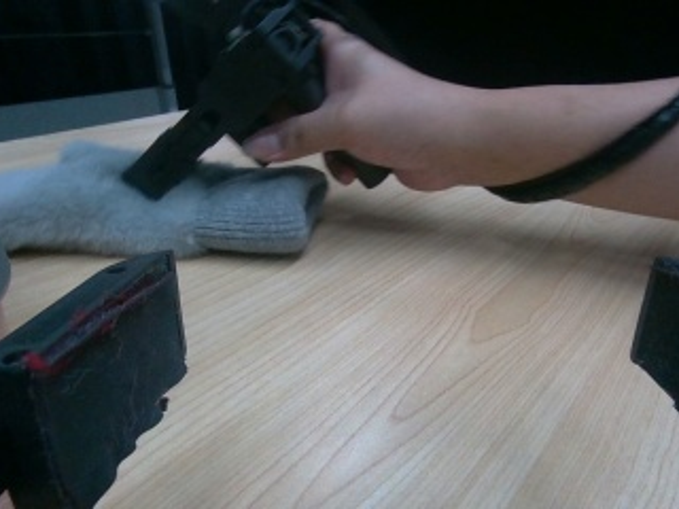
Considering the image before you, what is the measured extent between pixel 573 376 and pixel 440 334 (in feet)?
0.19

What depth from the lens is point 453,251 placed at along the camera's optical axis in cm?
28.0

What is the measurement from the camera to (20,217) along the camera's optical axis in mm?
262

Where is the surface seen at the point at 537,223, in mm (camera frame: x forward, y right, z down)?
(314, 139, -21)

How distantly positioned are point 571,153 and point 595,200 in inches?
1.37

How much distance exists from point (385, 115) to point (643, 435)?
18.0cm

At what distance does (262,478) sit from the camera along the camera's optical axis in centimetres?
15.0

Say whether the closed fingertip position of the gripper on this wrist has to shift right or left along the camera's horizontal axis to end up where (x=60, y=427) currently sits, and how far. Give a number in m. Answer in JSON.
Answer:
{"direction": "left", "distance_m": 0.051}

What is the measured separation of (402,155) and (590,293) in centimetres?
12.5

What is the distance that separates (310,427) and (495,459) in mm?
65

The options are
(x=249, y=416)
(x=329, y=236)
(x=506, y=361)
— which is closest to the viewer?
(x=249, y=416)

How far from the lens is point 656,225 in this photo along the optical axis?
12.31 inches

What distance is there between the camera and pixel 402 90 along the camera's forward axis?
0.781ft

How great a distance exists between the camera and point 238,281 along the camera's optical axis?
0.820 feet

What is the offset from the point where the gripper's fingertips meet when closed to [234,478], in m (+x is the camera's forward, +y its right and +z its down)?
(0.037, -0.050, 0.065)

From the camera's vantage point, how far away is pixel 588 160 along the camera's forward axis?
0.22m

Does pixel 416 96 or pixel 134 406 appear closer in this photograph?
pixel 134 406

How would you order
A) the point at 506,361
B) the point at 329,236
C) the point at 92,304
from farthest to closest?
the point at 329,236
the point at 506,361
the point at 92,304

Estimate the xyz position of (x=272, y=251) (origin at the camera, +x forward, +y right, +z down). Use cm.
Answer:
(26.6, -3.8, -0.2)

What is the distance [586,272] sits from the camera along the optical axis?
0.26 m

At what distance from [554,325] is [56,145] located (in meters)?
0.46

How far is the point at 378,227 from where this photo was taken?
1.004ft

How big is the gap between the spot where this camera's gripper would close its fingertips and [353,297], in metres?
0.12

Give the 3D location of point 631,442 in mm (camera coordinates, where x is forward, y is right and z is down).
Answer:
(159, 105, 68)

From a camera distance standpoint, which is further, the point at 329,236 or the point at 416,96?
the point at 329,236

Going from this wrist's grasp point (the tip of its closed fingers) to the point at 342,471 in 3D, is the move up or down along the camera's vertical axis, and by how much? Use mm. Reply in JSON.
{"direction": "down", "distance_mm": 64}
